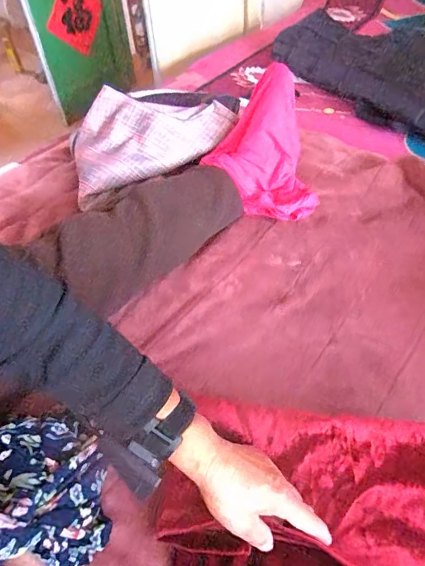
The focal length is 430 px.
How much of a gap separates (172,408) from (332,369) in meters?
0.282

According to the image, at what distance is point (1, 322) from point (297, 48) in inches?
46.10

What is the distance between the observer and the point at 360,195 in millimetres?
802

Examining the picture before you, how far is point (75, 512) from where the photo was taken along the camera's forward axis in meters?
0.428

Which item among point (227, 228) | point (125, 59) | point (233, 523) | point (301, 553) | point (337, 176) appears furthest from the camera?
point (125, 59)

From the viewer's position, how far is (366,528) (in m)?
0.433

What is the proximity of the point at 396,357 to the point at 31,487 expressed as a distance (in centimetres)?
46.6

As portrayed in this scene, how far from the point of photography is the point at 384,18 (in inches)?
56.82

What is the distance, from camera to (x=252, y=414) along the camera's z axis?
489mm

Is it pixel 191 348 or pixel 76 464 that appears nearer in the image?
pixel 76 464

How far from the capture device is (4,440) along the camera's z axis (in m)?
0.456

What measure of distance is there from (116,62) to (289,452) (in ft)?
8.033

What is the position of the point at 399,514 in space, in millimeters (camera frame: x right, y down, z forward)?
(188, 233, 431)

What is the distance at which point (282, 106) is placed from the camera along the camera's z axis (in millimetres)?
771

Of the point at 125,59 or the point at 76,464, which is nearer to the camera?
the point at 76,464

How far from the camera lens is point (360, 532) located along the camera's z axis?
0.431 metres

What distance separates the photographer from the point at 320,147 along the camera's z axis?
898 millimetres

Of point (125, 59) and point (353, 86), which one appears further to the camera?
point (125, 59)

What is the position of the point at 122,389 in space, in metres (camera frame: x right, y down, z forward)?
(-0.078, 0.093, 0.373)

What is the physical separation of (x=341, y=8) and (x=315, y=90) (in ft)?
1.922

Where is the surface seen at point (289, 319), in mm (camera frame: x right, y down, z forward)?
(115, 55, 642)

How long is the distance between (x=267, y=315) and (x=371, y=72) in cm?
79.1

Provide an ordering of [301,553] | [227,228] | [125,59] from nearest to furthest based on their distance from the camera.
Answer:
[301,553] → [227,228] → [125,59]
